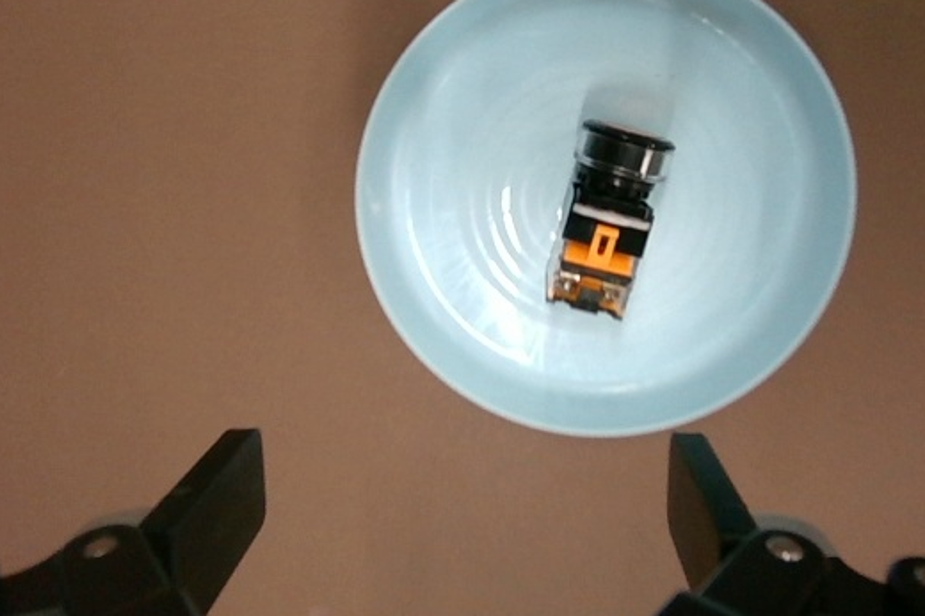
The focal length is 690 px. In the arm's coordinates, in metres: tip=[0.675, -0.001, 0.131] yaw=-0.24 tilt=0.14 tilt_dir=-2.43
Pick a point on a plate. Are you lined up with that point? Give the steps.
Plate: pixel (452, 292)
Spot straight below the gripper: (510, 302)
Gap right in the image ≈ -0.024 m
Gap up in the image ≈ 0.004 m
Image right, in the arm's axes = (cos(yaw), sin(yaw)) = (cos(-0.24), sin(-0.24)) = (0.971, -0.238)
Image up, in the arm's axes = (-sin(yaw), cos(yaw)) = (0.238, 0.971)
Move = gap right × image right + gap up × image up = -0.024 × (0.971, -0.238) + 0.004 × (0.238, 0.971) = (-0.022, 0.010) m
Target = tip + move = (0.675, -0.001) + (-0.022, 0.010) = (0.653, 0.009) m
Length of the move = √((-0.022)² + 0.010²) = 0.024 m
Lined up (within 0.02 m)? 0.024 ≥ 0.02, so no
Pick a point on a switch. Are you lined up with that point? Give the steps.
Switch: pixel (609, 221)
Spot straight below the gripper: (510, 302)
Gap right in the image ≈ 0.038 m
Gap up in the image ≈ 0.041 m
Image right, in the arm's axes = (cos(yaw), sin(yaw)) = (cos(-0.24), sin(-0.24)) = (0.971, -0.238)
Image up, in the arm's axes = (-sin(yaw), cos(yaw)) = (0.238, 0.971)
Move = gap right × image right + gap up × image up = 0.038 × (0.971, -0.238) + 0.041 × (0.238, 0.971) = (0.047, 0.031) m
Target = tip + move = (0.675, -0.001) + (0.047, 0.031) = (0.722, 0.030) m
Length of the move = √(0.047² + 0.031²) = 0.056 m
Lined up (within 0.02 m)? 0.056 ≥ 0.02, so no
